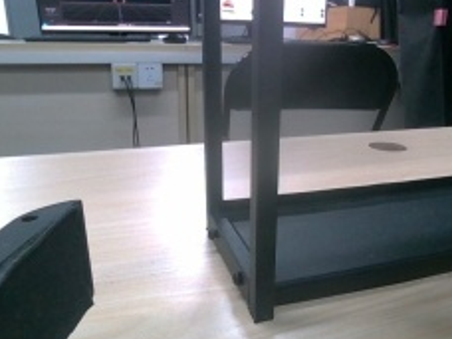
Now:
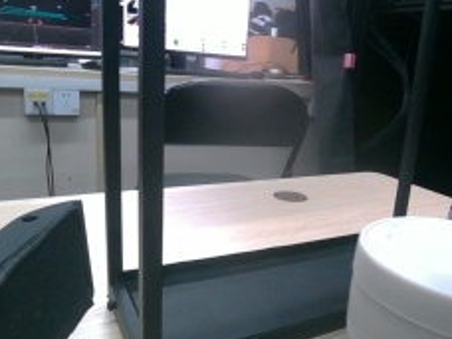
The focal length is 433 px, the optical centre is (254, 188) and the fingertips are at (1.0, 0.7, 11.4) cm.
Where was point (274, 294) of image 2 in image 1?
[389, 228]
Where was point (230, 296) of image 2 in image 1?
[341, 228]
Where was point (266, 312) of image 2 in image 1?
[383, 244]
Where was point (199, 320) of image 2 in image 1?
[309, 249]
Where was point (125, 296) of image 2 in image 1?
[228, 225]
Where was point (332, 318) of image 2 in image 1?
out of view
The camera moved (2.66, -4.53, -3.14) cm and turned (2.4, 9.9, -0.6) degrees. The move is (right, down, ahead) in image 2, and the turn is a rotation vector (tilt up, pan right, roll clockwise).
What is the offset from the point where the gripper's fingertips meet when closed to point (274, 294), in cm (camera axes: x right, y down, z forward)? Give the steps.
In image 1: (389, 228)
Lens distortion: small
Without the rotation = (389, 228) rotated by (-2.4, -9.9, 0.6) degrees = (310, 246)
Shift in y = 246 − 294 = -48 px
Pixels from centre = 246 − 188 = 58 px
Depth = (focal length × move down − pixels from centre × move ahead) ÷ shift = (433 × (-4.53) − 58 × (-3.14)) ÷ (-48) = (-1961.49 − (-182.12)) ÷ (-48) = -1779.37 ÷ (-48) = 37.1 cm
Right of the camera = (x − centre x) × depth ÷ focal length = (274 − 254) × 37.1 ÷ 433 = 1.7 cm
Down from the camera = (y − centre y) × depth ÷ focal length = (294 − 188) × 37.1 ÷ 433 = 9.1 cm
Offset = (right, down, depth) − fingertips = (1.7, 9.1, 37.1) − (1.0, 0.7, 11.4) = (0.7, 8.4, 25.7) cm
Between the fingers? no
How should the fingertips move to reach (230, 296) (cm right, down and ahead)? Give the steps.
In image 1: (341, 228)
Lens distortion: small
Without the rotation = (341, 228) rotated by (-2.4, -9.9, 0.6) degrees = (265, 246)
Shift in y = 246 − 296 = -50 px
Pixels from centre = 246 − 188 = 58 px
Depth = (focal length × move down − pixels from centre × move ahead) ÷ shift = (433 × (-4.53) − 58 × (-3.14)) ÷ (-50) = (-1961.49 − (-182.12)) ÷ (-50) = -1779.37 ÷ (-50) = 35.6 cm
Right of the camera = (x − centre x) × depth ÷ focal length = (230 − 254) × 35.6 ÷ 433 = -2.0 cm
Down from the camera = (y − centre y) × depth ÷ focal length = (296 − 188) × 35.6 ÷ 433 = 8.9 cm
Offset = (right, down, depth) − fingertips = (-2.0, 8.9, 35.6) − (1.0, 0.7, 11.4) = (-3.0, 8.2, 24.2) cm
Between the fingers? no
